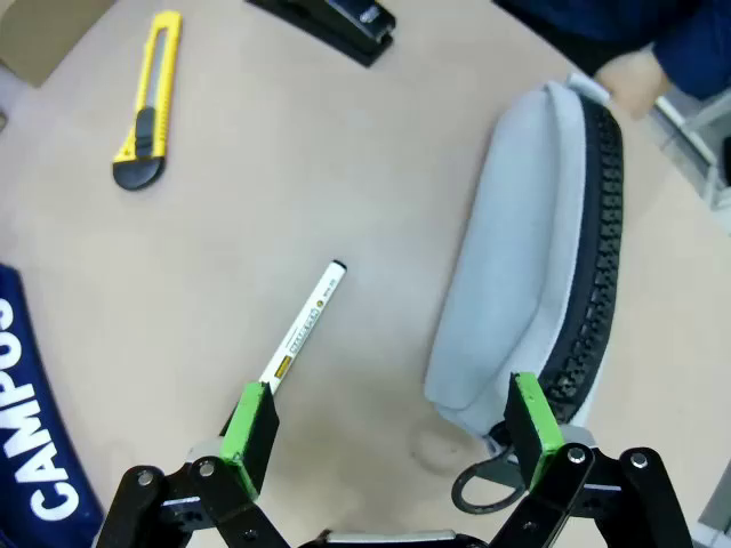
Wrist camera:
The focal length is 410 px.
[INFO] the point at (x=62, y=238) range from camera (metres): 0.229
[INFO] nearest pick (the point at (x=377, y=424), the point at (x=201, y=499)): point at (x=201, y=499)
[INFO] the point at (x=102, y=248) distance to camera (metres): 0.233
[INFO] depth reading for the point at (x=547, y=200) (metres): 0.195
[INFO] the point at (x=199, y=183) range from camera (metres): 0.244
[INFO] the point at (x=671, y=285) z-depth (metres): 0.281
